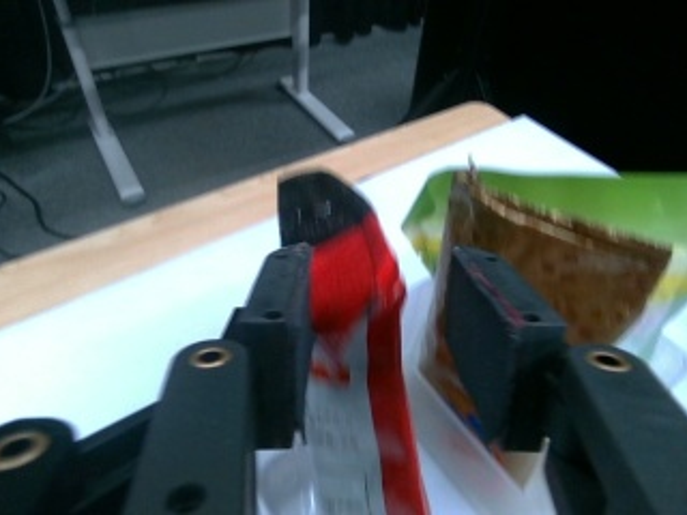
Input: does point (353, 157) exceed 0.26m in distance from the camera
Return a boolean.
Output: true
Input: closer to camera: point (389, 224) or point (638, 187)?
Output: point (638, 187)
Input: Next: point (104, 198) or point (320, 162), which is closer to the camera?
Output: point (320, 162)
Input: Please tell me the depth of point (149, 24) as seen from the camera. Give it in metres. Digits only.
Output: 1.415
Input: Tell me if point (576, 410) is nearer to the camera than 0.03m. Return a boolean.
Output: false
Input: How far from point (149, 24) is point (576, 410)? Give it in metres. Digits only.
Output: 1.664
